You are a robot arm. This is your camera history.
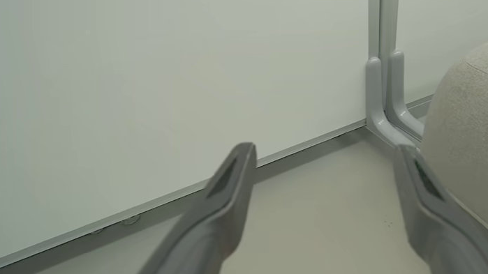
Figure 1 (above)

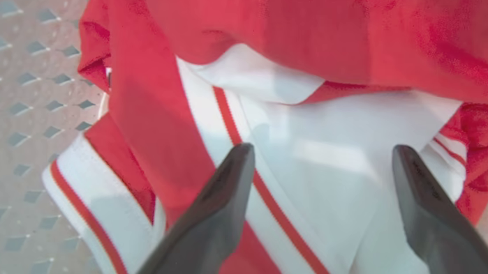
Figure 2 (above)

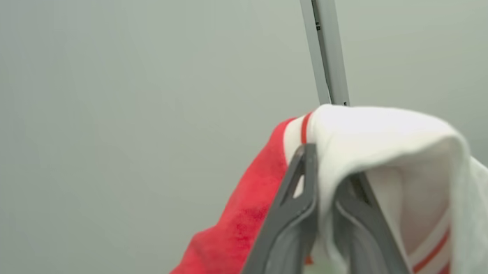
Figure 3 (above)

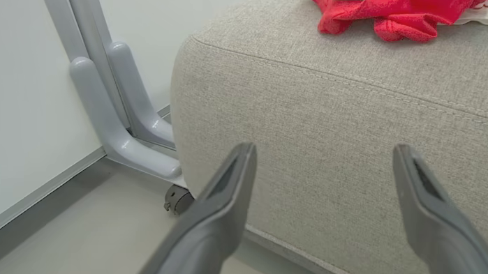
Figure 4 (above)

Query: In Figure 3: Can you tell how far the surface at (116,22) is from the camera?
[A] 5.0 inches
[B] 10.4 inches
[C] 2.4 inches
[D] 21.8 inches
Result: [D] 21.8 inches
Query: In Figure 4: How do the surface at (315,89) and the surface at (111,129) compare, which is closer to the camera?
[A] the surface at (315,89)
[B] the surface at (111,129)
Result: [A] the surface at (315,89)
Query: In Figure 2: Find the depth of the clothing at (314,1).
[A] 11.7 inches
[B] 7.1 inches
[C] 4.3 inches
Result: [C] 4.3 inches
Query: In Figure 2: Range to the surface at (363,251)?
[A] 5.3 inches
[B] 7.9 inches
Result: [A] 5.3 inches
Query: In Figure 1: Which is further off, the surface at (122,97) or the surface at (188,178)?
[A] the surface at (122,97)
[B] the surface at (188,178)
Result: [B] the surface at (188,178)
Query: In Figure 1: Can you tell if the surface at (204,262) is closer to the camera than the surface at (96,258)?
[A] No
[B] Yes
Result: [B] Yes
